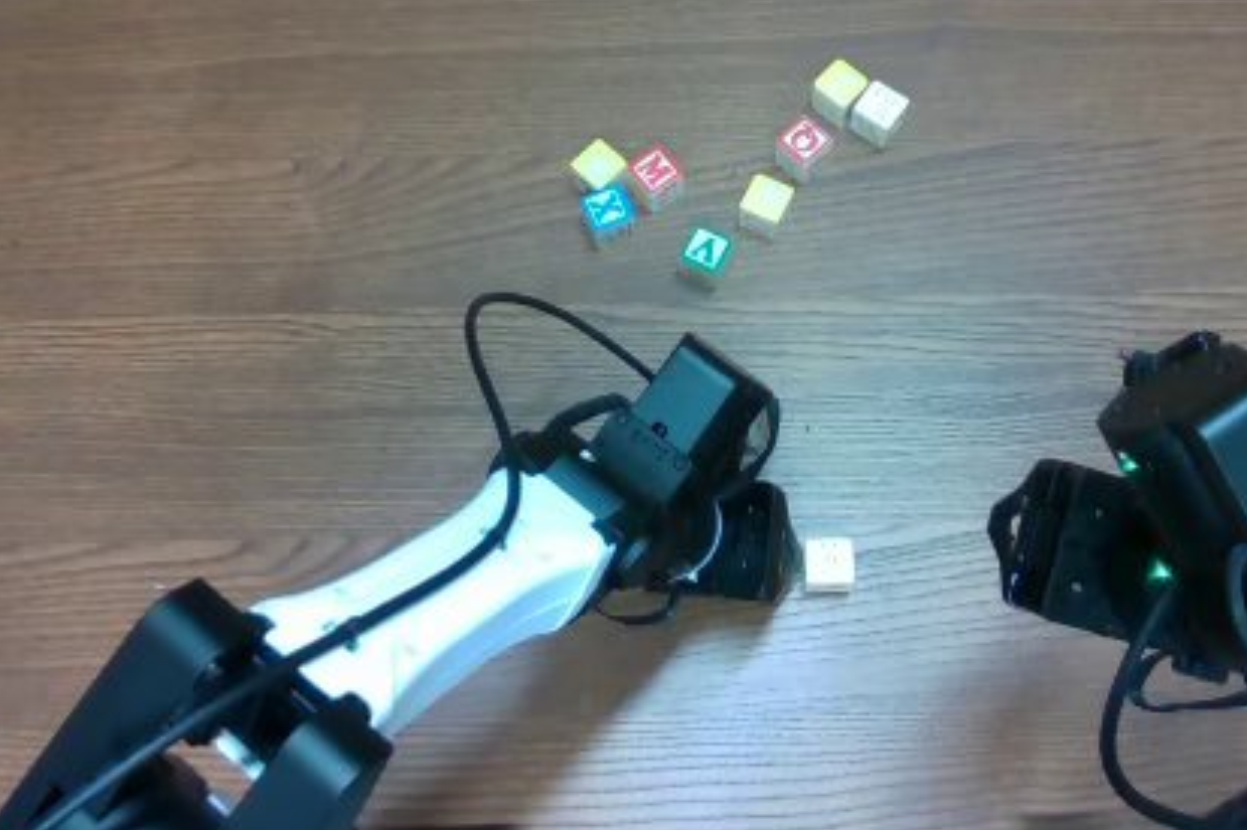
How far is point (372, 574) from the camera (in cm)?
51.3
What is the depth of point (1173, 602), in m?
0.533
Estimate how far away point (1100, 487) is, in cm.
57.5
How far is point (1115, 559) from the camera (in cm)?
56.9
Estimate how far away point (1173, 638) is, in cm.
54.0
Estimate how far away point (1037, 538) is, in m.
0.591
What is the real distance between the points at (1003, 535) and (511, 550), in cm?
23.9
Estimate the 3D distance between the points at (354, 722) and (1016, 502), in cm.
33.3
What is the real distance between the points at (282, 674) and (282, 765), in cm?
3.6
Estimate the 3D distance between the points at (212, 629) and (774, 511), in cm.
38.5
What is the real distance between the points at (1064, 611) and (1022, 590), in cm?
2.8
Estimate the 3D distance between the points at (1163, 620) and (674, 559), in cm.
27.5
